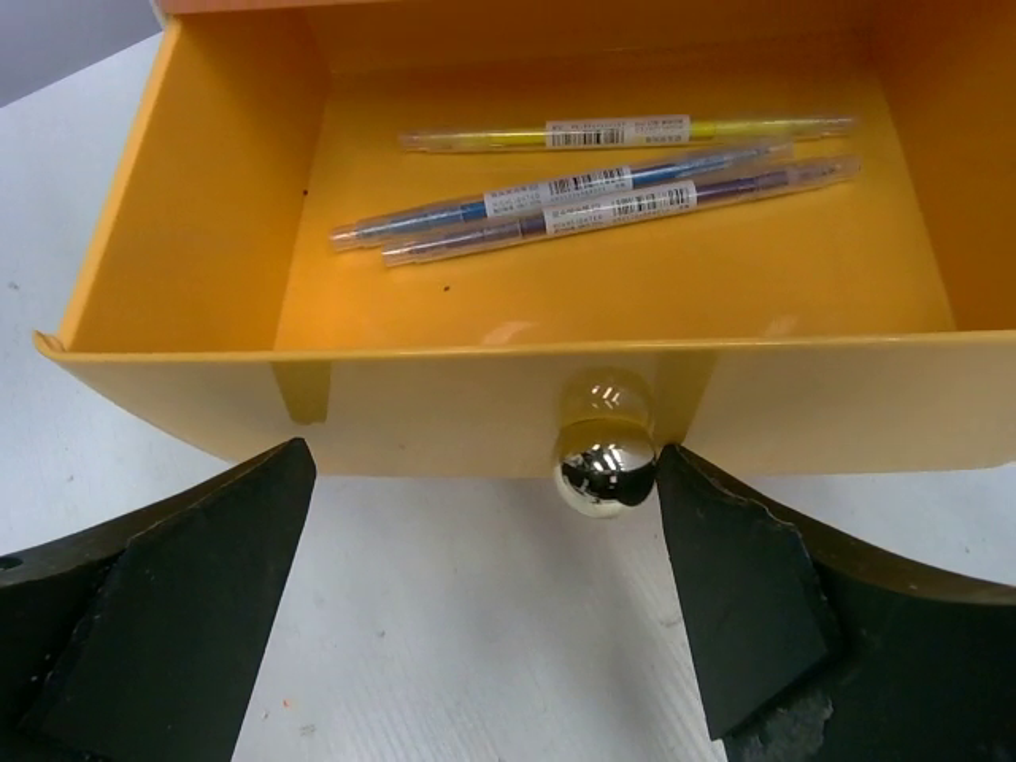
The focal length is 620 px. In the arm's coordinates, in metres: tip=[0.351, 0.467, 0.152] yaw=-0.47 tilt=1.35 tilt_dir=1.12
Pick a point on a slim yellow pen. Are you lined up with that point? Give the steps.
Slim yellow pen: pixel (675, 127)
Spot straight below the gripper: (526, 560)
Gap right in the picture ≈ 0.063 m
Gap up in the picture ≈ 0.128 m
Picture right, in the arm's axes = (cos(yaw), sin(yaw)) = (cos(-0.47), sin(-0.47)) = (0.892, -0.453)
Picture up, in the arm's axes = (-sin(yaw), cos(yaw)) = (0.453, 0.892)
Move = gap right * picture right + gap up * picture up = 0.063 * (0.892, -0.453) + 0.128 * (0.453, 0.892) = (0.114, 0.086) m
New position = tip + move = (0.351, 0.467) + (0.114, 0.086) = (0.465, 0.553) m
Distance to move = sqrt(0.114^2 + 0.086^2) = 0.143 m
Lined up (within 0.02 m)? 0.143 >= 0.02, so no
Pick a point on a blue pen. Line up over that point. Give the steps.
Blue pen: pixel (510, 202)
Spot straight below the gripper: (526, 560)
Gap right in the picture ≈ 0.004 m
Gap up in the picture ≈ 0.100 m
Picture right, in the arm's axes = (cos(yaw), sin(yaw)) = (cos(-0.47), sin(-0.47)) = (0.892, -0.453)
Picture up, in the arm's axes = (-sin(yaw), cos(yaw)) = (0.453, 0.892)
Move = gap right * picture right + gap up * picture up = 0.004 * (0.892, -0.453) + 0.100 * (0.453, 0.892) = (0.049, 0.087) m
New position = tip + move = (0.351, 0.467) + (0.049, 0.087) = (0.400, 0.554) m
Distance to move = sqrt(0.049^2 + 0.087^2) = 0.100 m
Lined up before moving (within 0.02 m)? 0.100 >= 0.02, so no
